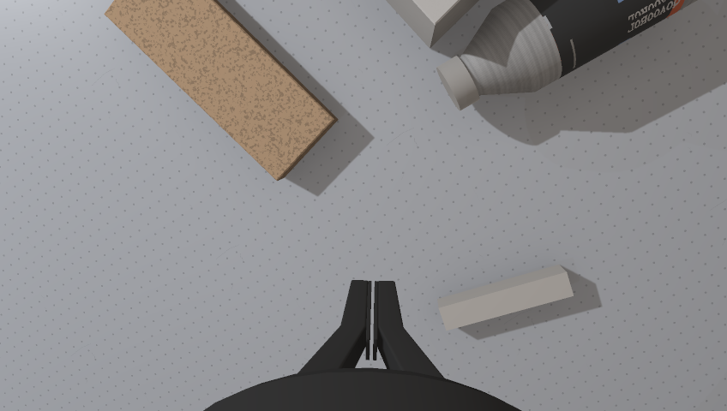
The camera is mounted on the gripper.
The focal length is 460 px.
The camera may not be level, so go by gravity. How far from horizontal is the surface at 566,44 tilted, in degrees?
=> 26
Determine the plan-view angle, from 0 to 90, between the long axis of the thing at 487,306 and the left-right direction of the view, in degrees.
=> 19
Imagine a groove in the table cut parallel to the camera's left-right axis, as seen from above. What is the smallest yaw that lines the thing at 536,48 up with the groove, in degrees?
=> 30
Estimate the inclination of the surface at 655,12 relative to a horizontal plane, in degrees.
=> 50
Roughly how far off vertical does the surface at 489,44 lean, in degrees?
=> 51
